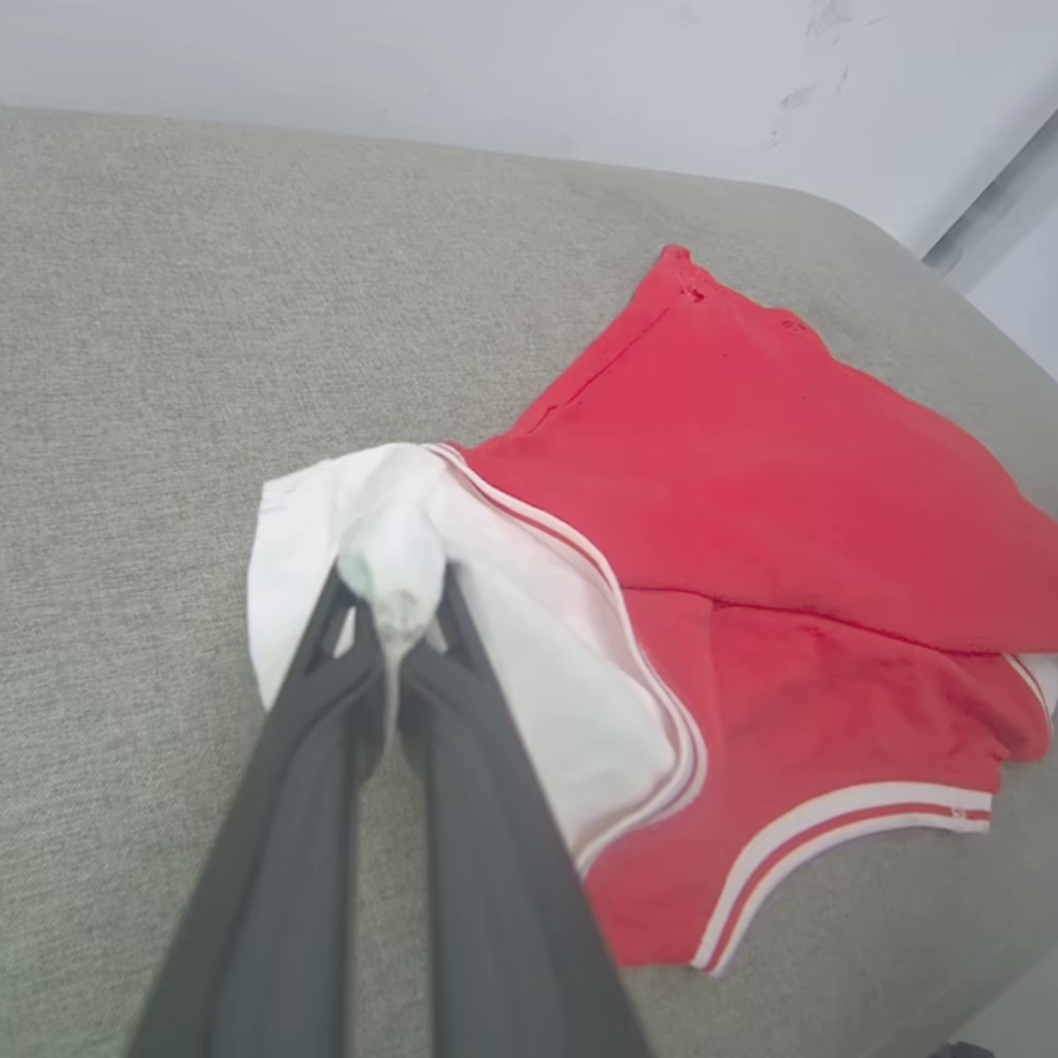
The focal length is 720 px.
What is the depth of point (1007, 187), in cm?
105.9
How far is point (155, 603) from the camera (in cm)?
20.6
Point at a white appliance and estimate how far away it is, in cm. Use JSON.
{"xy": [1020, 254], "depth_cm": 106.7}
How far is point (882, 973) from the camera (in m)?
0.22
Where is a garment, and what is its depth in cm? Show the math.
Location: (857, 592)
Endpoints: (618, 316), (954, 830)
Apparent size = √((954 - 618)² + (830 - 316)²) = 614 px
True size ≈ 25.6 cm
Depth = focal length · true size / apparent size = 720 · 25.6 / 614 = 30.0 cm
